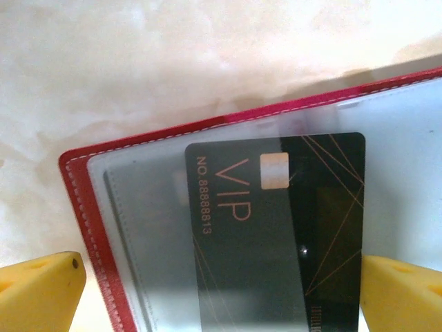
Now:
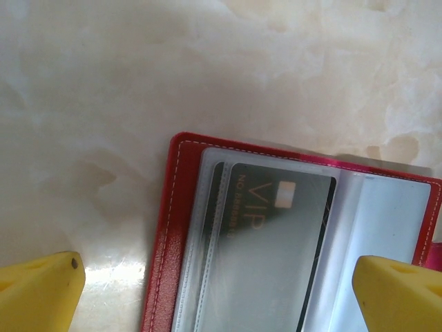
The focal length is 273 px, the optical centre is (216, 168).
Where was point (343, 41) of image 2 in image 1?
out of view
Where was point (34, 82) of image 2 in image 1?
out of view
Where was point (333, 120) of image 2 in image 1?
[264, 44]
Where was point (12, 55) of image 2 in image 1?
out of view
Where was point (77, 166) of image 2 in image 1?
out of view
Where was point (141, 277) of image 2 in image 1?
hidden
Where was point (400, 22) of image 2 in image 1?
out of view
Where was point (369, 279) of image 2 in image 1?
on the gripper
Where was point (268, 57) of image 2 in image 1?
out of view
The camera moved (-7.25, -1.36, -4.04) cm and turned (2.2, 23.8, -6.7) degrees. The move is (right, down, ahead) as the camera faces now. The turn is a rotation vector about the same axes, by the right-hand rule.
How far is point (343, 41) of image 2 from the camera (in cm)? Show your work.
In image 1: out of view, so can't triangulate
Depth by eye ~ 12.3 cm
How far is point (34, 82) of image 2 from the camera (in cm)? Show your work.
In image 1: out of view, so can't triangulate
Depth by eye ~ 8.6 cm
